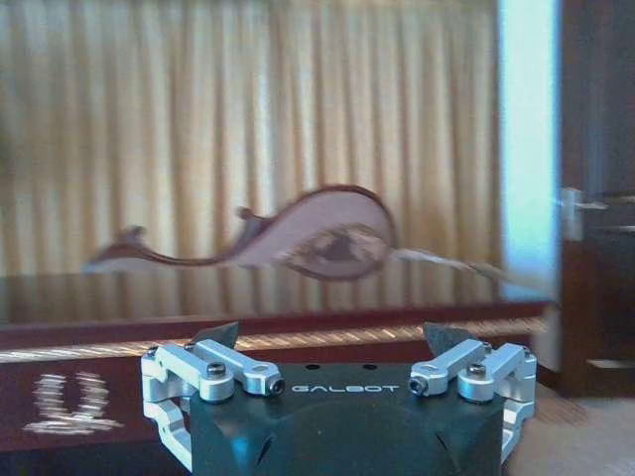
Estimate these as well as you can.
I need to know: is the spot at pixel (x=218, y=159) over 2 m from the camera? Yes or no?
yes

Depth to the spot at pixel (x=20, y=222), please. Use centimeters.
243.4 cm

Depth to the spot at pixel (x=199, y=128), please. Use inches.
99.5 in

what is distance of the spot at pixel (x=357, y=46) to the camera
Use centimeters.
261.4 cm

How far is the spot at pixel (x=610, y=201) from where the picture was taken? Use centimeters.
177.1 cm

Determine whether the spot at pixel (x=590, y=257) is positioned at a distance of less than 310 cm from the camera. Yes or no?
yes

